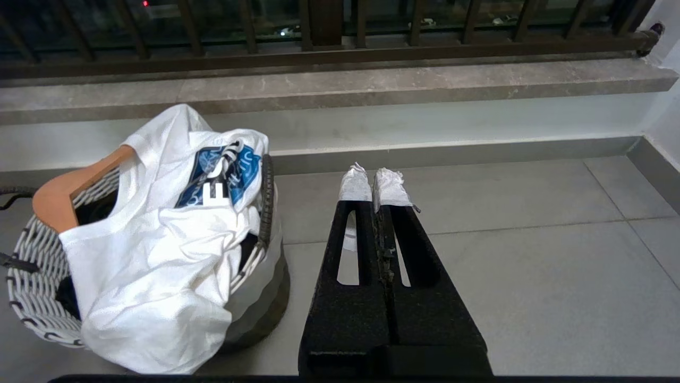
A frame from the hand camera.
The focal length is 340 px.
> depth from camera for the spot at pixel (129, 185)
55.5 cm, roughly.
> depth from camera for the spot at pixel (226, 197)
49.0 cm, roughly.
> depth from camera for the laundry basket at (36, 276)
49.4 cm, roughly.
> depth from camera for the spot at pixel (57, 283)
51.5 cm, roughly.
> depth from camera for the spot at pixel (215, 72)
84.5 cm, roughly.
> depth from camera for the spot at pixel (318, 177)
101.6 cm, roughly.
